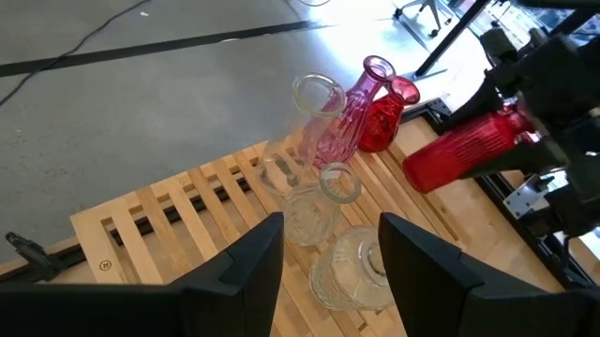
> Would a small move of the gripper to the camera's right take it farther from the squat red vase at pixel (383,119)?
no
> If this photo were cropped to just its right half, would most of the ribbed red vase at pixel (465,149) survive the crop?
yes
